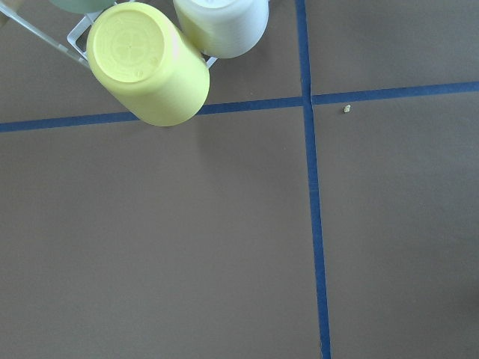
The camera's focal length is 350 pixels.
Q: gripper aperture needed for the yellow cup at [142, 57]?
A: 5.8 cm.
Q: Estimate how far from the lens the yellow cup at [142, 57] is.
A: 20.7 cm.
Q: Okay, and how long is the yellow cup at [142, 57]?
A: 9.6 cm.
